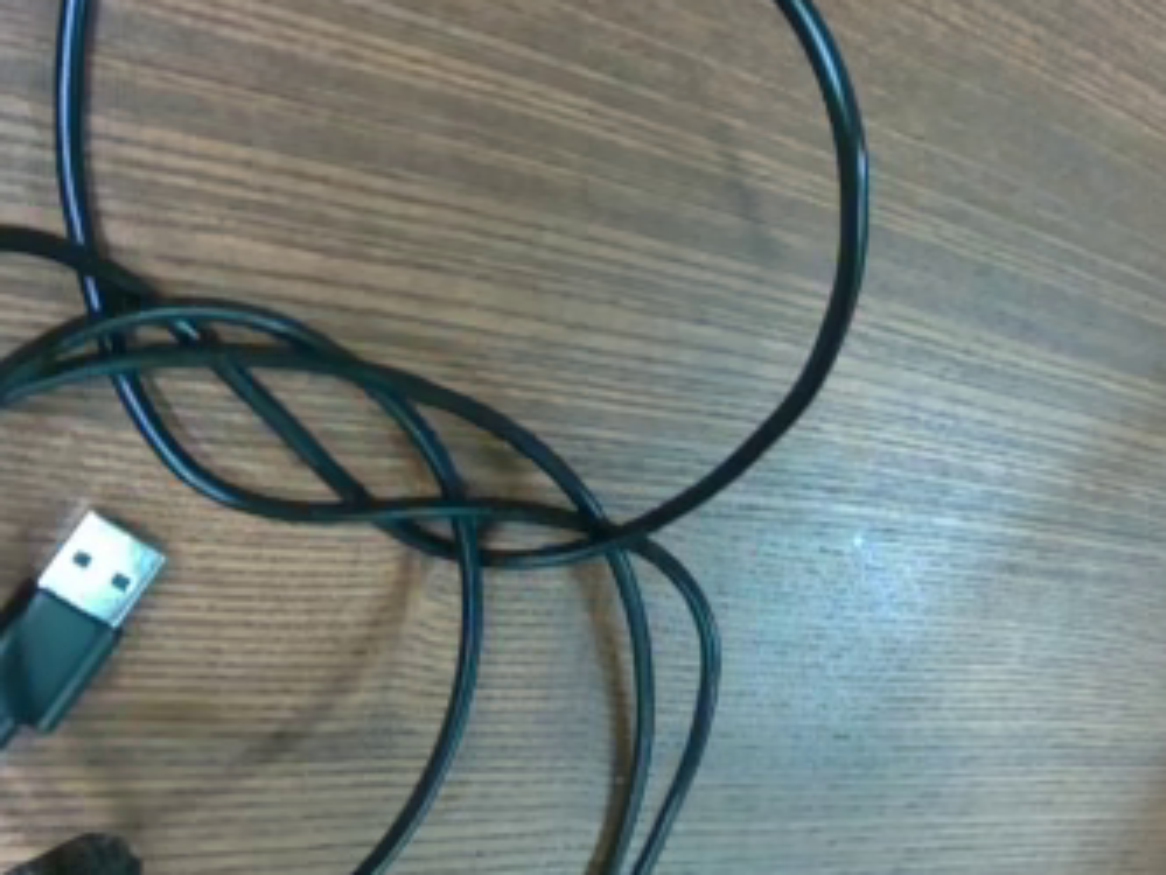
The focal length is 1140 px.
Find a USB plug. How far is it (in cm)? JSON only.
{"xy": [43, 652], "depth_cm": 15.6}
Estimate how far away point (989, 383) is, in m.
0.253
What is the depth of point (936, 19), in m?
0.227
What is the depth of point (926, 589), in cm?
25.4
